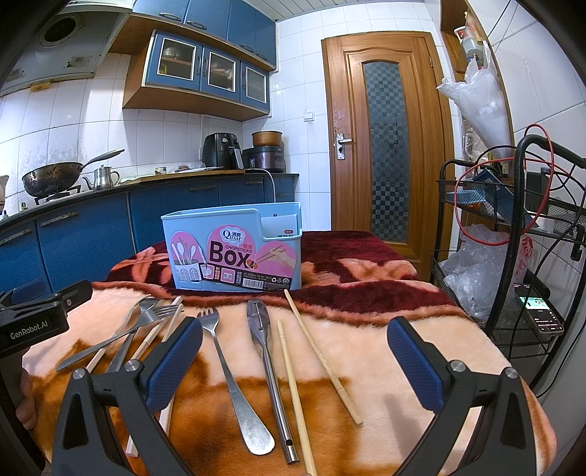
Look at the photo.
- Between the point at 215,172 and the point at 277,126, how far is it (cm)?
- 94.5 centimetres
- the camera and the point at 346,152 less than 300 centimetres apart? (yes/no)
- yes
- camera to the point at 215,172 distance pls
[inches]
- 36.8 inches
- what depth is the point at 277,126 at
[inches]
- 62.4 inches
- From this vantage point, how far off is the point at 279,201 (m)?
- 1.509 metres
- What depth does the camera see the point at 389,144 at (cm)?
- 122.0 centimetres
